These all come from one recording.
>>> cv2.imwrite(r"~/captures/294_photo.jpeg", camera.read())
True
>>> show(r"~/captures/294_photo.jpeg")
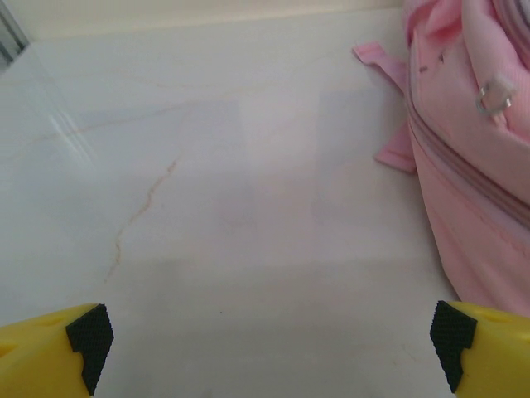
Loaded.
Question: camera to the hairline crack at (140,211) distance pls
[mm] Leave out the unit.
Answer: 204

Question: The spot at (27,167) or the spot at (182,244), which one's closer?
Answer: spot at (182,244)

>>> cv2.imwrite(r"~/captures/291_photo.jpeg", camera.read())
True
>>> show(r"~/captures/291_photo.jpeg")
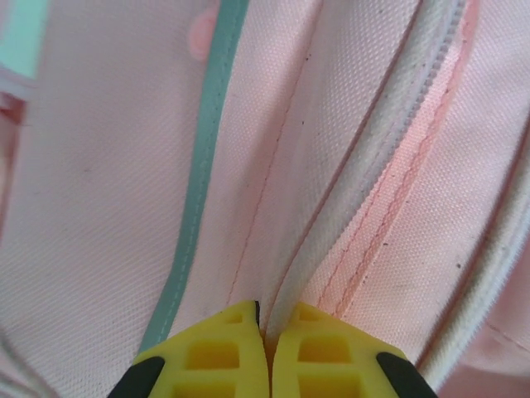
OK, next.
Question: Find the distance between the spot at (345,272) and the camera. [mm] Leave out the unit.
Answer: 93

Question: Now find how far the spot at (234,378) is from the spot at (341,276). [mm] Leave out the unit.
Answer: 45

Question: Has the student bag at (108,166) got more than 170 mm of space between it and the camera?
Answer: no

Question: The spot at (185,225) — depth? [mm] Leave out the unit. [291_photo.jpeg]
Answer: 114

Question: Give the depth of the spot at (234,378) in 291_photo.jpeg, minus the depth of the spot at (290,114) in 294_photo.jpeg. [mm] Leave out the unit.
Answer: -198

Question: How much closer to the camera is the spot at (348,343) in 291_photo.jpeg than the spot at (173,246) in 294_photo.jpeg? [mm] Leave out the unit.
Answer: 118

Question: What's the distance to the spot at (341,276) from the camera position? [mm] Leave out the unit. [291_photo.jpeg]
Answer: 92

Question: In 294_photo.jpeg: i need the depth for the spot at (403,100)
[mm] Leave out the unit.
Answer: 254

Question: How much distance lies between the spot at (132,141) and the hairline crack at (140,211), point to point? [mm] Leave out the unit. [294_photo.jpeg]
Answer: 73

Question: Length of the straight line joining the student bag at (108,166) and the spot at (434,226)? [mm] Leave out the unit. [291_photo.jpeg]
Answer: 111

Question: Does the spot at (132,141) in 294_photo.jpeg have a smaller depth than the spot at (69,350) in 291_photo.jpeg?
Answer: no

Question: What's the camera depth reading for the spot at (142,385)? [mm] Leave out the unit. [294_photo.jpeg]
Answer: 140

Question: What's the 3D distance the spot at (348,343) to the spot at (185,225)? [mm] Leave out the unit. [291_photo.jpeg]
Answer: 68

